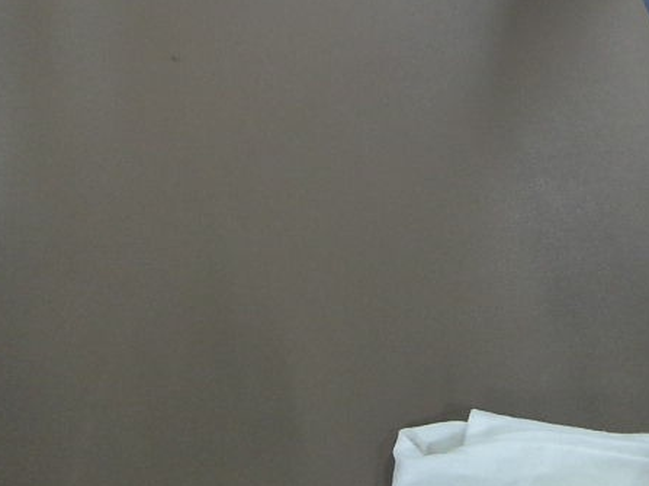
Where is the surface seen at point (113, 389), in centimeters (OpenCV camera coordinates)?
(-8.9, 6.2, 29.8)

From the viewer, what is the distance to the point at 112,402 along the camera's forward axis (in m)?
0.296

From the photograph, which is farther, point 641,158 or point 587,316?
point 641,158

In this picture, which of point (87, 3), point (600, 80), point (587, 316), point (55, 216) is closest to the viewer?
point (587, 316)

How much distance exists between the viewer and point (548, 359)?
0.296 meters

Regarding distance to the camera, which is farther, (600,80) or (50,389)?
(600,80)

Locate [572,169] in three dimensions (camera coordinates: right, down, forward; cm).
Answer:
(12.6, -3.7, 33.3)

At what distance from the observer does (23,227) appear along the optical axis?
0.330 meters

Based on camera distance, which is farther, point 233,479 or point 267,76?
point 267,76

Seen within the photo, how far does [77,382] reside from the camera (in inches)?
11.81

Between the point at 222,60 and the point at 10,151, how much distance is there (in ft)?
0.378

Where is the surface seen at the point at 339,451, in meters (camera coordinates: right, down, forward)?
(0.006, 0.086, 0.284)

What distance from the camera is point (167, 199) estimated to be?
1.093 feet

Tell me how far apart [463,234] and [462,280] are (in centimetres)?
2.4

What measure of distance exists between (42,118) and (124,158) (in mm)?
50

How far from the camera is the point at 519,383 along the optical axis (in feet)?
0.960

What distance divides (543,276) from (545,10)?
165 mm

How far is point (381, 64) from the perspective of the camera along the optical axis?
1.188ft

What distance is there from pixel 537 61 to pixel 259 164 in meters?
0.163

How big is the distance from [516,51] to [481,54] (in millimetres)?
20

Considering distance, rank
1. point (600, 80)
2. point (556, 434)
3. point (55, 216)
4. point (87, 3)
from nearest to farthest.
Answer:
point (556, 434)
point (55, 216)
point (600, 80)
point (87, 3)

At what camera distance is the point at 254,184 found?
33.5 centimetres

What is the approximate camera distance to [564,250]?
31.6 cm
